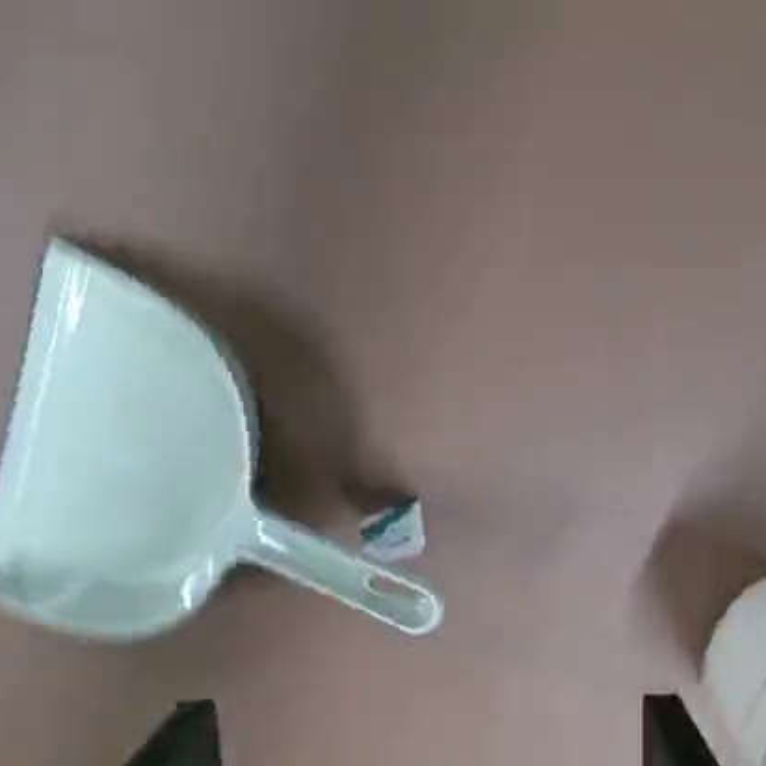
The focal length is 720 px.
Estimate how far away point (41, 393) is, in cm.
45.2
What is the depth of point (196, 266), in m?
0.44
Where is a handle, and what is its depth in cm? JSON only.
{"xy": [285, 549], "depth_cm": 43.7}
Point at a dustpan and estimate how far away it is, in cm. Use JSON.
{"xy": [121, 515], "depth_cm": 47.2}
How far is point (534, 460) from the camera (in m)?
0.48
